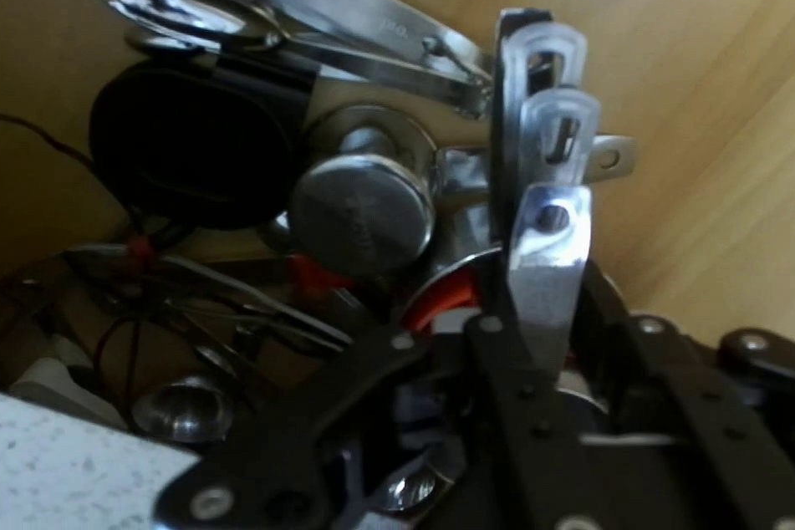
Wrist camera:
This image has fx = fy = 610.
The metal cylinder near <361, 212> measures 4.2cm across.
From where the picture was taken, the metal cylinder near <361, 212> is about 18.8cm away.
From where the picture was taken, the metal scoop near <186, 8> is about 17.2cm away.
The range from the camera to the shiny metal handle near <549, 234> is 15.7cm.
